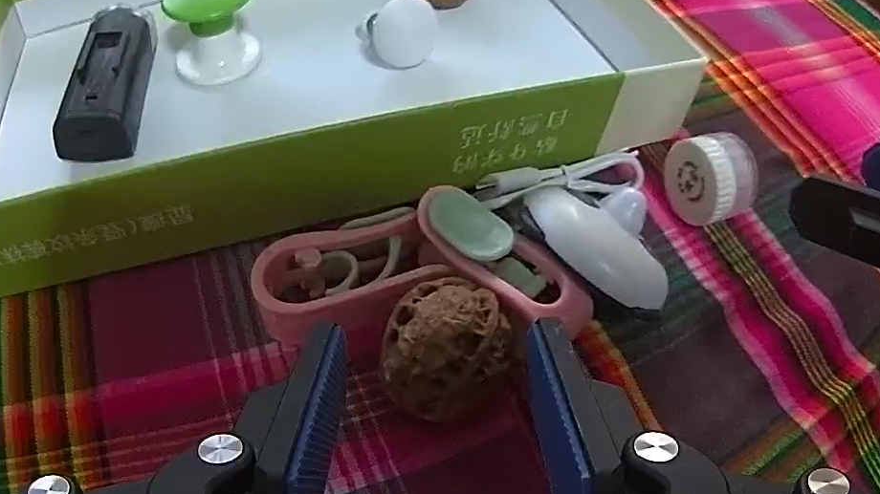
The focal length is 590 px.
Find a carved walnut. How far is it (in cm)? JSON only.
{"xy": [446, 350], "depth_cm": 11.4}
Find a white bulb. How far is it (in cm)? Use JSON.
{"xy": [402, 29], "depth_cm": 19.6}
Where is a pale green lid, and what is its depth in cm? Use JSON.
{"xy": [468, 220], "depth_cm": 14.0}
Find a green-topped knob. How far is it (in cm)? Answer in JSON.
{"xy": [207, 25], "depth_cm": 18.5}
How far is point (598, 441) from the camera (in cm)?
7.9
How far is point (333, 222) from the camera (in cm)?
16.1
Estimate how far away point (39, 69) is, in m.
0.199
